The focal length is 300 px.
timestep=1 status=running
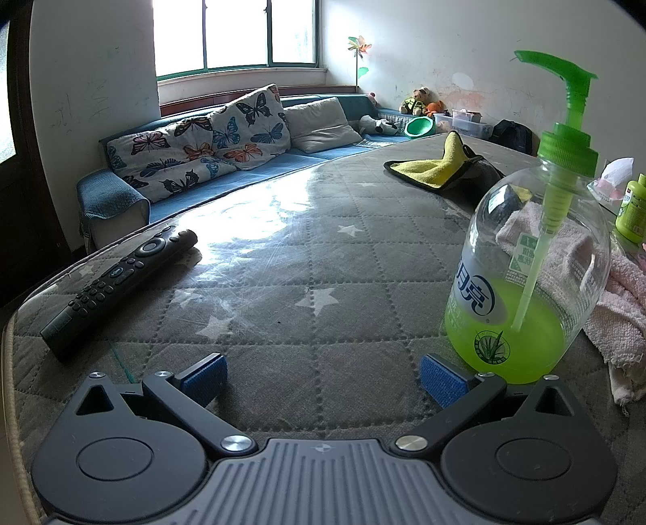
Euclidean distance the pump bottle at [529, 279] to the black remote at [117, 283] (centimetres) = 26.5
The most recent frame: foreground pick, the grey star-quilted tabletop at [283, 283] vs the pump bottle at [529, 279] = pump bottle
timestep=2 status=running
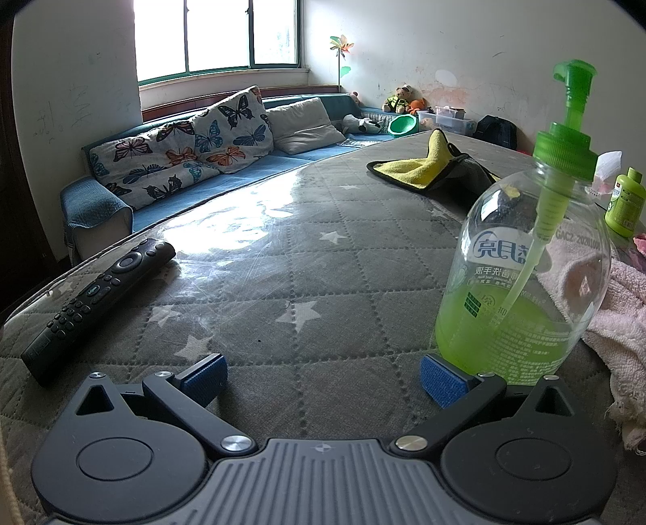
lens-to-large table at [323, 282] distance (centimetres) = 22.5
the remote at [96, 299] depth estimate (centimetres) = 17.9
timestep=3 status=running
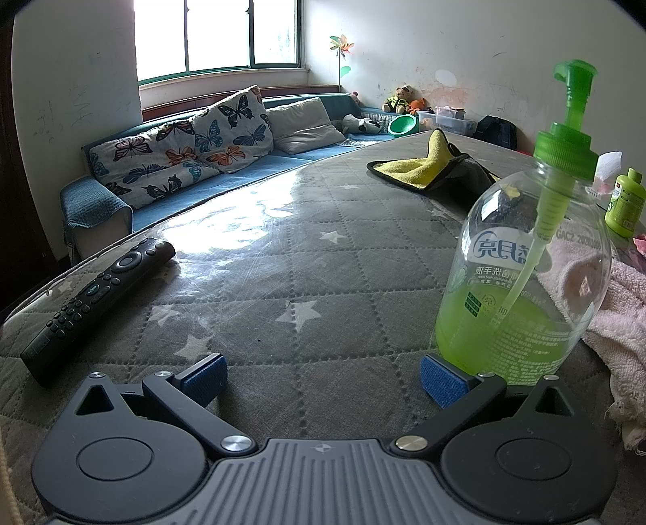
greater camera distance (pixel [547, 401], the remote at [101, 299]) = remote at [101, 299]
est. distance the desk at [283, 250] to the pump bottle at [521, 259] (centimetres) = 19.4
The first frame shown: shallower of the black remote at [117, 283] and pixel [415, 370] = pixel [415, 370]
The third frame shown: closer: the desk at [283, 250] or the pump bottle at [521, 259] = pump bottle
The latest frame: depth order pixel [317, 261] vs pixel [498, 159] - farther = pixel [498, 159]
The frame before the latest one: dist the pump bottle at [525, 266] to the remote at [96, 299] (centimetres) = 26.7
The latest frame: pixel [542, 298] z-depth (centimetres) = 10.3
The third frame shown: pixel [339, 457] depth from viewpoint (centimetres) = 5.7
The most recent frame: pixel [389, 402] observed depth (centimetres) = 14.6
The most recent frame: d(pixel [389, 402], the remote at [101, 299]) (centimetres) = 21.0
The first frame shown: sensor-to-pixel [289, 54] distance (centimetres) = 241.6
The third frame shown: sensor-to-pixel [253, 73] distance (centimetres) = 225.4
